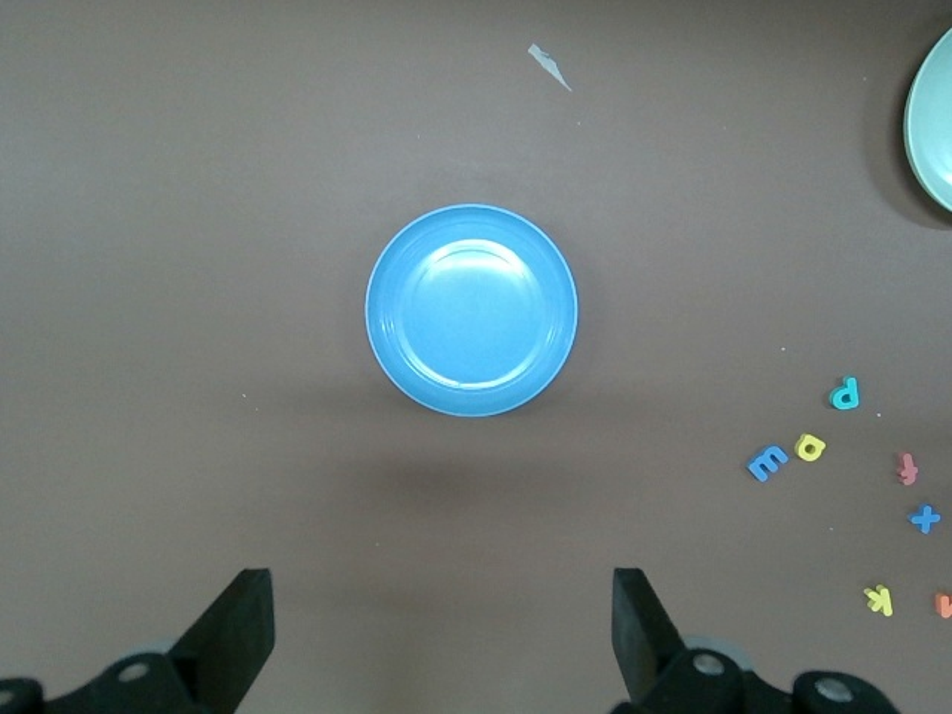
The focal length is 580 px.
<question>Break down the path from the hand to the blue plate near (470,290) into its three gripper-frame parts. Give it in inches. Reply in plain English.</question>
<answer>0.0 inches to the right, 3.8 inches up and 15.6 inches forward from the fingertips.</answer>
